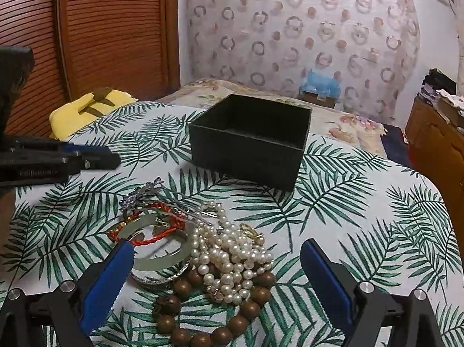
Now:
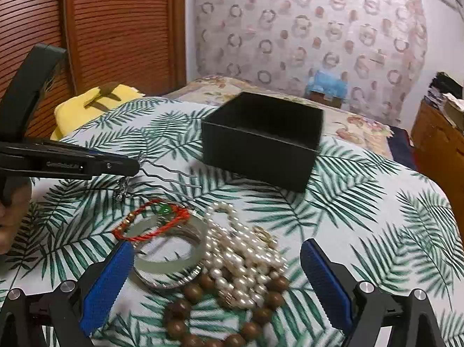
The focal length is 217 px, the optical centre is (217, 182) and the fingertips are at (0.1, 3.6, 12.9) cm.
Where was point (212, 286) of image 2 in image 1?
[200, 282]
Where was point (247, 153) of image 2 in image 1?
[234, 154]
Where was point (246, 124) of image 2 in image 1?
[234, 126]
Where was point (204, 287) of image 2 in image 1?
[193, 283]
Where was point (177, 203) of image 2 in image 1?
[167, 204]
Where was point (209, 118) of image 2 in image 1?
[196, 121]
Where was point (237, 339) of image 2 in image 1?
[224, 333]
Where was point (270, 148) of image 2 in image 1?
[256, 148]
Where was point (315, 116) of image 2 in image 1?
[304, 116]
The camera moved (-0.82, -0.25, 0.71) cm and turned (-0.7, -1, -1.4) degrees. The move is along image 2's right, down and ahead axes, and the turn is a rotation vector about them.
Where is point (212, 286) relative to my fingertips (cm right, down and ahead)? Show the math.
Same point in image 1: (200, 282)
Lens distortion: too large to triangulate
Depth ≈ 14.2 cm
Right of the camera ≈ -0.3 cm
Down from the camera ≈ 7.4 cm
From the fingertips = (right, down, depth) - fingertips = (-0.3, 7.4, 14.2) - (0.1, 3.6, 12.9) = (-0.4, 3.8, 1.3) cm
Between the fingers? no
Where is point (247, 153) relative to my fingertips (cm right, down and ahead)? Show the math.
Same point in image 1: (234, 154)
Lens distortion: small
Corrected for the turn = (234, 154) rotated by (0.7, 1, 1.4) degrees = (239, 152)
Parallax in x = 239 - 247 = -8 px, too small to triangulate
Depth ≈ 22.3 cm
Right of the camera = (x - centre x) · depth / focal length = (247 - 217) · 22.3 / 217 = 3.1 cm
Down from the camera = (y - centre y) · depth / focal length = (153 - 182) · 22.3 / 217 = -3.0 cm
From the fingertips = (right, down, depth) - fingertips = (3.1, -3.0, 22.3) - (0.1, 3.6, 12.9) = (3.0, -6.6, 9.4) cm
Between the fingers? no
